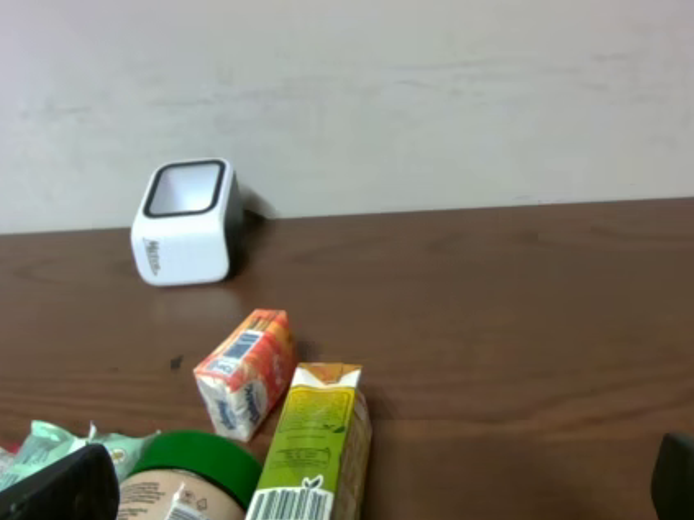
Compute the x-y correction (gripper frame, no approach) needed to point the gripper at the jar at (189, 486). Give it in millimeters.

Left by 79 mm / down by 96 mm

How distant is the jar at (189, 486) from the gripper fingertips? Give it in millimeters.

Roughly 158 mm

